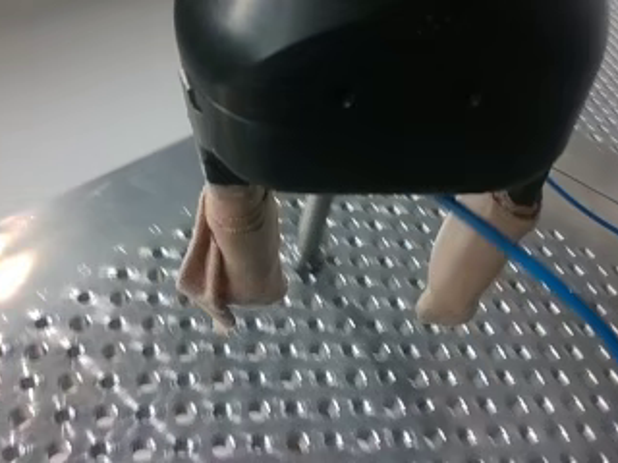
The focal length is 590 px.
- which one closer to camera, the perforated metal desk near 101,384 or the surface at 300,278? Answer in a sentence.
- Out of the perforated metal desk near 101,384 and the surface at 300,278, closest to the camera is the perforated metal desk near 101,384.
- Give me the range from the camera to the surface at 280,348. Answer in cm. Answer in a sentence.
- Along the camera's viewing axis, the surface at 280,348 is 25.4 cm out.
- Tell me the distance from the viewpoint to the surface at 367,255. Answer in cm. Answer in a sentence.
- Along the camera's viewing axis, the surface at 367,255 is 30.5 cm out.
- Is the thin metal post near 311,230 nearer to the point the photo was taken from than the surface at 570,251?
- yes
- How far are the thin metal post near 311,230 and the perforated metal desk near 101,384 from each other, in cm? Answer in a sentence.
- The perforated metal desk near 101,384 lies at a distance from the thin metal post near 311,230 of about 11.2 cm.
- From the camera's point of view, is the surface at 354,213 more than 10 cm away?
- yes
